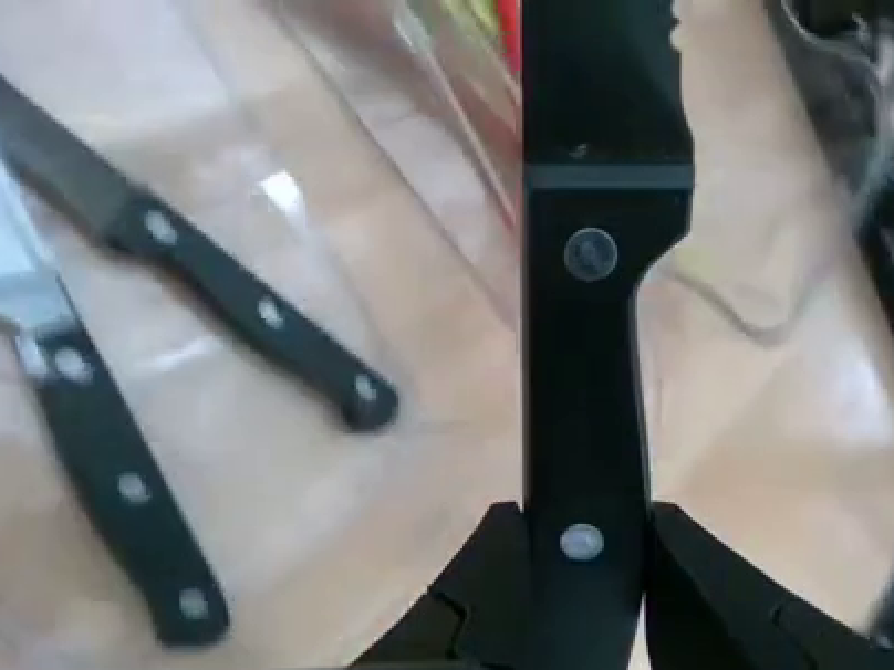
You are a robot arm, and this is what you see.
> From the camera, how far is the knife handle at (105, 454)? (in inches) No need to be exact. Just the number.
7
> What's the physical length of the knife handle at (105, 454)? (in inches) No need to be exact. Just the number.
4
